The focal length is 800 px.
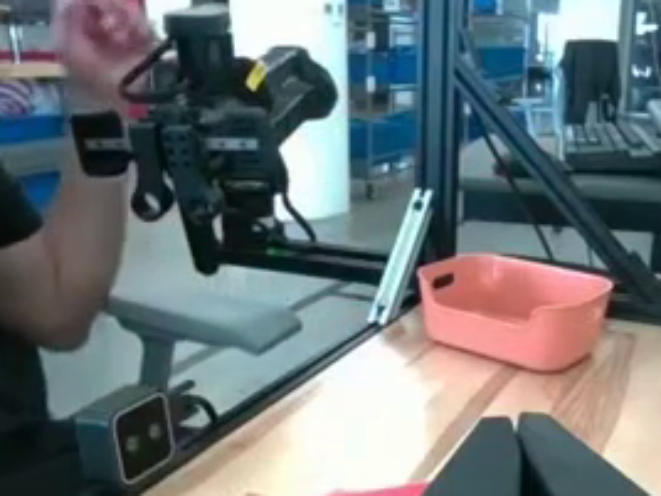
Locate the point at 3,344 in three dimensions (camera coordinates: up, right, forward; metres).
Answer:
(-0.076, -0.248, 0.647)

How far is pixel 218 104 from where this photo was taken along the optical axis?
0.646 metres

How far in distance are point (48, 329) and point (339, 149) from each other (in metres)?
4.148

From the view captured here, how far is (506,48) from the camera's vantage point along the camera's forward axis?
178.58 inches

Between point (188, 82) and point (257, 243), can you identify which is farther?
point (257, 243)

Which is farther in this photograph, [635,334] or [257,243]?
[257,243]

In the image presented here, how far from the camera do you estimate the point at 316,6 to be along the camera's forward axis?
4.337 metres

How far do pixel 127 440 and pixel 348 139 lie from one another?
4664 millimetres

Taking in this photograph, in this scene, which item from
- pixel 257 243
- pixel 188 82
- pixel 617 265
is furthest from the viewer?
pixel 257 243

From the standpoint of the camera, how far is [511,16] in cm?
450.3

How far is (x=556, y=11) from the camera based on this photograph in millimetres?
4458

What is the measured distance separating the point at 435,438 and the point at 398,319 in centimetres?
23.2

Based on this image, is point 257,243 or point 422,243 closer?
point 422,243

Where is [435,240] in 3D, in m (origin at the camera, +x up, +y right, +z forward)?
(0.007, 0.108, 0.803)

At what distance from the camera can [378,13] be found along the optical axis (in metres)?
5.055

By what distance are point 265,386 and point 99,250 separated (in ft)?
0.590

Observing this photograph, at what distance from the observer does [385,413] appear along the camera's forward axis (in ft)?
1.809

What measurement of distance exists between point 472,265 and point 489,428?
0.630 m

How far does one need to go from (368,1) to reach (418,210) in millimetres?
4484

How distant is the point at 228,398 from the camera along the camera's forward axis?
610 millimetres

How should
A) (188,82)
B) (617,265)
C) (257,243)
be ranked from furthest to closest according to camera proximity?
1. (257,243)
2. (617,265)
3. (188,82)

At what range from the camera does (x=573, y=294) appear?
67.7 centimetres

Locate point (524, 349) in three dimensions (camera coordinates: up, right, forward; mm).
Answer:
(-80, 153, 611)
